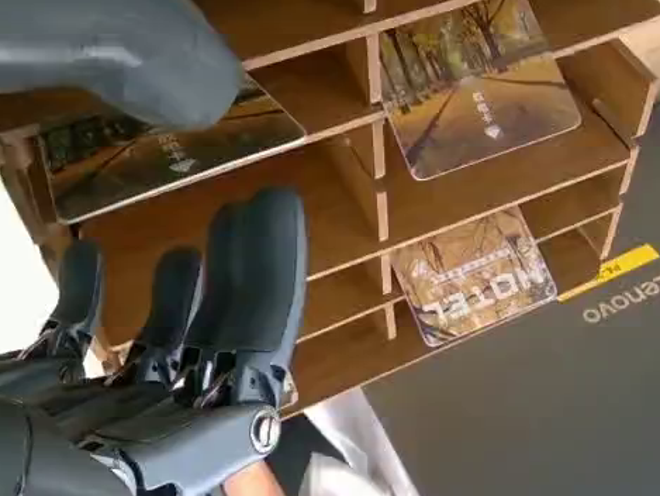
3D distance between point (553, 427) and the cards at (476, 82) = 26.0 centimeters.
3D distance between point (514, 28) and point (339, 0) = 5.7 centimeters.
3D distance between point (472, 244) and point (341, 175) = 5.5 centimeters.
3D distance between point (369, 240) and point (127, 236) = 9.0 centimeters.
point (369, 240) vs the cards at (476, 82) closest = The cards at (476, 82).
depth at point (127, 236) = 22.3 centimeters.
